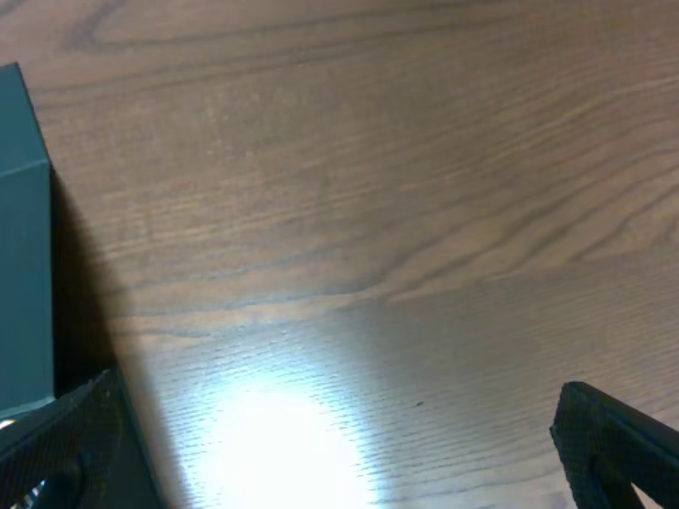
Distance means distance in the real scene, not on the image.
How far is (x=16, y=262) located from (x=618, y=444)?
365 millimetres

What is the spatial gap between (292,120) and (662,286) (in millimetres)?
315

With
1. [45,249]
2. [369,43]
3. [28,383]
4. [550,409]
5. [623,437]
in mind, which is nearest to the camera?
[623,437]

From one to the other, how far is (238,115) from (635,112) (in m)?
0.302

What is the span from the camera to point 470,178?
352mm

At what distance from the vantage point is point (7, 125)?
0.347 meters

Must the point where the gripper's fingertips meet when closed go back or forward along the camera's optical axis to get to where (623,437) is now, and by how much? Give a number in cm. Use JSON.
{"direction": "back", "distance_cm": 2.0}

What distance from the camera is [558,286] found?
35.9cm

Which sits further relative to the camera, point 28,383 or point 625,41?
point 625,41

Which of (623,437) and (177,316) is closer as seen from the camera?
(623,437)

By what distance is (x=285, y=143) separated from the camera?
1.146 ft

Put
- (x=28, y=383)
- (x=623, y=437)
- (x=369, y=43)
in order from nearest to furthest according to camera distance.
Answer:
(x=623, y=437) → (x=28, y=383) → (x=369, y=43)

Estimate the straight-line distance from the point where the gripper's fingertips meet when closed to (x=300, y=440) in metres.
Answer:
0.297

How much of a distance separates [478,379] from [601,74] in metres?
0.252

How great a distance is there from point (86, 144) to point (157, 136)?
0.056 meters

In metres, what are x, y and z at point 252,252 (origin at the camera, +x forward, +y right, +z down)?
(0.356, -0.067, -0.002)

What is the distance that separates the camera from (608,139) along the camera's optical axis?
350 millimetres

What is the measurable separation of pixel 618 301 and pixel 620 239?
4.9 cm

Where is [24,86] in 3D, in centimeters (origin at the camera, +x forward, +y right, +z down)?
(34.5, -24.2, -12.9)

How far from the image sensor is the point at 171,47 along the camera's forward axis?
0.343 metres

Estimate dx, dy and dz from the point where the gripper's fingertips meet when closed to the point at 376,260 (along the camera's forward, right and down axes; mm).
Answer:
(262, 31, -30)

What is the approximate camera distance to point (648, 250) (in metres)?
0.357

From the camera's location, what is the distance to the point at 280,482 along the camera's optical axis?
1.214 feet

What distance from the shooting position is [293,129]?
1.144 feet

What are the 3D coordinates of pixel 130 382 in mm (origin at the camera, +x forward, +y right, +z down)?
(363, -167, 102)

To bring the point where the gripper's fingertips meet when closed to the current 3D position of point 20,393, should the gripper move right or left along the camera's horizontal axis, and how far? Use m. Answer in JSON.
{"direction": "left", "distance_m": 0.198}
